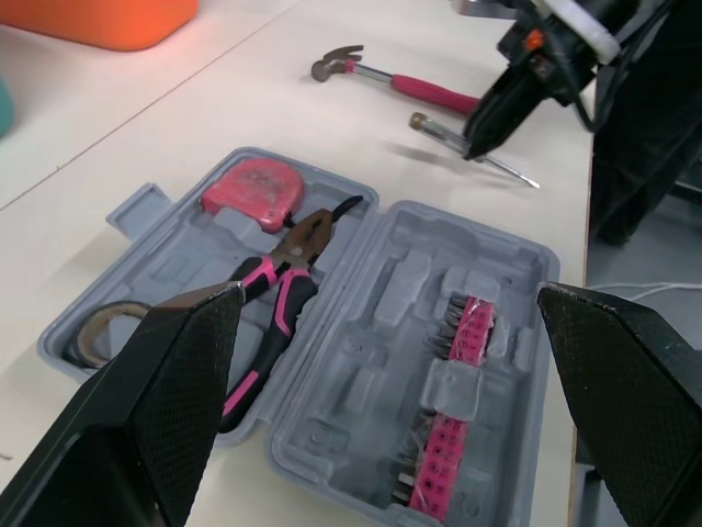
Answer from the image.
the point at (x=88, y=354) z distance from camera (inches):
8.7
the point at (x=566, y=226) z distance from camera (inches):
13.0
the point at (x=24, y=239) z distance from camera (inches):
11.2
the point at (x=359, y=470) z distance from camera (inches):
7.8
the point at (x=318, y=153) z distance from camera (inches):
14.4
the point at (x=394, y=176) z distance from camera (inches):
13.9
